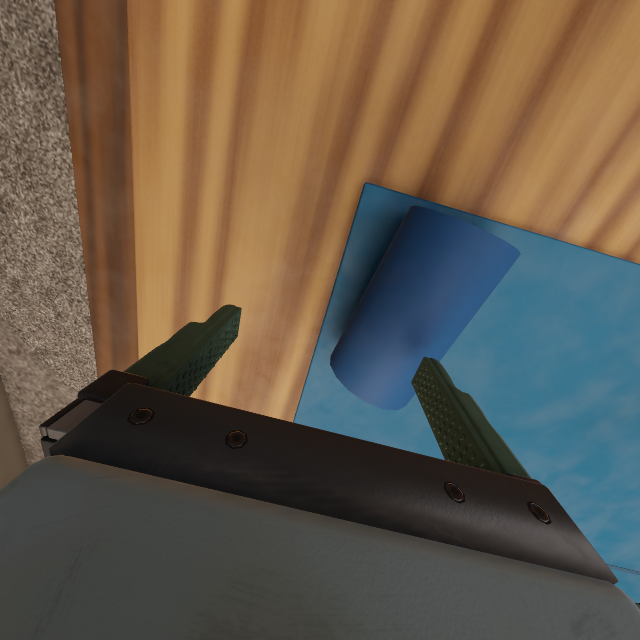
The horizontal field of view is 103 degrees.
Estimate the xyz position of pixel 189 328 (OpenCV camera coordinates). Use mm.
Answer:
(-57, 4, 111)

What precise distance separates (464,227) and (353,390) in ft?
0.441

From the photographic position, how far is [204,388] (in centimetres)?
31.3

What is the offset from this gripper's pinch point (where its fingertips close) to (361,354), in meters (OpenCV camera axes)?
(0.026, 0.011, 0.041)

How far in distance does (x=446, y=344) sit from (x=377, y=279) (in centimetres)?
6.8

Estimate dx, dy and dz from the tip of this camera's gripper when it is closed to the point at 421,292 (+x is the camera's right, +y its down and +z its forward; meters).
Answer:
(0.060, -0.034, 0.012)

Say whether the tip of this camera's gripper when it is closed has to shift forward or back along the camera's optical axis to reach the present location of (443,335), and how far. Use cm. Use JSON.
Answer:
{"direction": "forward", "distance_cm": 2.1}

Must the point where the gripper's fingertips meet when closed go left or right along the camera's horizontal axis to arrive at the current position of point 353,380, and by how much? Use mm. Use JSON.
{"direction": "right", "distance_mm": 20}

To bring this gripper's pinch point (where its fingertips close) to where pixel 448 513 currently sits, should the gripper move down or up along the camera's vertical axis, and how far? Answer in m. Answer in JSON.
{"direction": "down", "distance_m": 0.024}

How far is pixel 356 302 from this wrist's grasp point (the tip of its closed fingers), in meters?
0.106

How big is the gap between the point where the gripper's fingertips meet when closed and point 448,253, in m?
0.091

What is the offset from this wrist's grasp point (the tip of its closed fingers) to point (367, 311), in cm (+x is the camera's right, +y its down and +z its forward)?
(3.0, -2.2, 4.0)

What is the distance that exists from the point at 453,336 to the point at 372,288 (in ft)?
0.218

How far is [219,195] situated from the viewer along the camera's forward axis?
22.5 cm

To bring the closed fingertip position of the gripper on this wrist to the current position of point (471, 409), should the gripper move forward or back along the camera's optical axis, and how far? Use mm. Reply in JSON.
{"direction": "back", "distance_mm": 41}

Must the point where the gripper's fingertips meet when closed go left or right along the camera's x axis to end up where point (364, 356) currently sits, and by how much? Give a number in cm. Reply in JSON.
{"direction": "right", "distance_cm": 2.8}

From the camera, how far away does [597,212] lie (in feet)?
0.696

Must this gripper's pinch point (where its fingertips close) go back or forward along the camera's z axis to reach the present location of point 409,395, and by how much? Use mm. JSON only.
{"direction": "forward", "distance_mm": 49}

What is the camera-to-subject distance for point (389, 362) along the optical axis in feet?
0.597

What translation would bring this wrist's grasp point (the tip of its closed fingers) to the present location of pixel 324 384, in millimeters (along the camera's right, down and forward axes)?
(-1, 58, 138)
